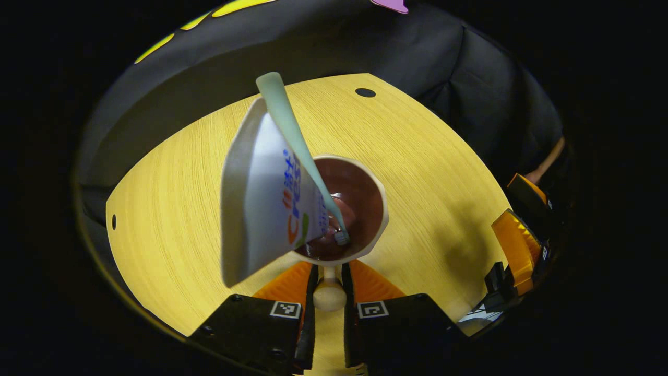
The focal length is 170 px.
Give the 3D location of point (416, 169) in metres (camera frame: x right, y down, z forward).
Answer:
(0.138, -0.039, 0.251)

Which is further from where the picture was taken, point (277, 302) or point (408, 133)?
point (408, 133)

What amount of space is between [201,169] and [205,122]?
0.164 m

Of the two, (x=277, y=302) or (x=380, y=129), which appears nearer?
(x=277, y=302)

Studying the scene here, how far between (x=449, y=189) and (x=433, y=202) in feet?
0.175

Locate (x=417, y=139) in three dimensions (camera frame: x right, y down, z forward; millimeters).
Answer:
(166, -112, 283)

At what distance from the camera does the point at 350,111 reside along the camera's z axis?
11.68 inches

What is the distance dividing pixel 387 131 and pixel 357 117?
67 mm

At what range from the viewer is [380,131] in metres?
0.279

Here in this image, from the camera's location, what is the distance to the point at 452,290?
17.0 centimetres

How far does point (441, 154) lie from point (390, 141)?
11.7 cm

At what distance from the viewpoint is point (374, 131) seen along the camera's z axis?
27.8 cm

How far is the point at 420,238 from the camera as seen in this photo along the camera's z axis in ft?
0.664

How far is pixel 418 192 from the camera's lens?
0.764 feet

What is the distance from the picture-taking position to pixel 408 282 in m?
0.177

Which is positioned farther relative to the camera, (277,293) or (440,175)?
(440,175)

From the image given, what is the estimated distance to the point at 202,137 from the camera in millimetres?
250
